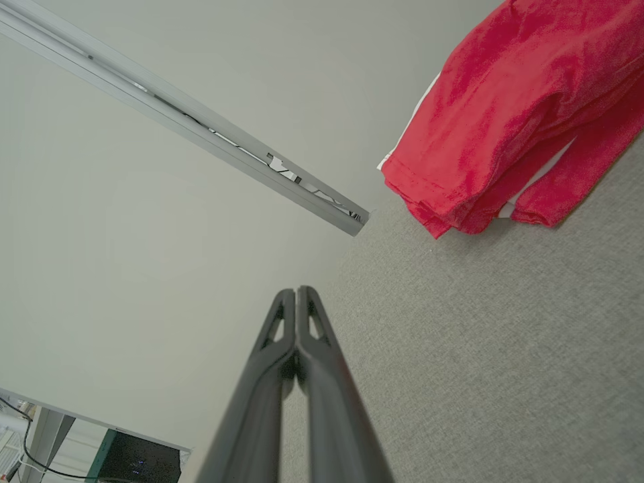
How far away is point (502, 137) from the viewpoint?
205 mm

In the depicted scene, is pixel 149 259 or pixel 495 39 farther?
pixel 149 259

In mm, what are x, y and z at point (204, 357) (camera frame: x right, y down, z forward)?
(-337, 335, 902)

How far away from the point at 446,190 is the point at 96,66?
71.9 centimetres

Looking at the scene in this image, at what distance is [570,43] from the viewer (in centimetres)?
19.1

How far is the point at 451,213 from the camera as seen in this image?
224 millimetres

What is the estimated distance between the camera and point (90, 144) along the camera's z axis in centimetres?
66.7

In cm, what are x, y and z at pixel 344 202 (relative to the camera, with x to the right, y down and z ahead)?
(4.9, -8.6, 75.5)

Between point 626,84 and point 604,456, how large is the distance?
7.68 inches

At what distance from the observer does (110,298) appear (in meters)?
0.809

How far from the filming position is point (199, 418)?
39.40 inches

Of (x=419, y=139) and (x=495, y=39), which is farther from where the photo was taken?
(x=419, y=139)

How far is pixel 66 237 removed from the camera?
2.418ft

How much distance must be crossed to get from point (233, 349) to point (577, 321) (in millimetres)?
868

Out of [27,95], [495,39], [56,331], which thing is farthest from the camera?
[56,331]

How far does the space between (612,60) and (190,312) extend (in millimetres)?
872

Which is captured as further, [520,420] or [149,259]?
[149,259]

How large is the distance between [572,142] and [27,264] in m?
1.049

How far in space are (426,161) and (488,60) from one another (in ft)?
0.257

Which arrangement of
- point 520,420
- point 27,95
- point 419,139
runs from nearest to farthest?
point 520,420 → point 419,139 → point 27,95

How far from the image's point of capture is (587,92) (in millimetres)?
188

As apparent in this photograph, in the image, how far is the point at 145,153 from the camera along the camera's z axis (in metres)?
0.683

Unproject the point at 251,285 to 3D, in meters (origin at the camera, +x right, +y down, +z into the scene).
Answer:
(-0.178, 0.111, 0.818)
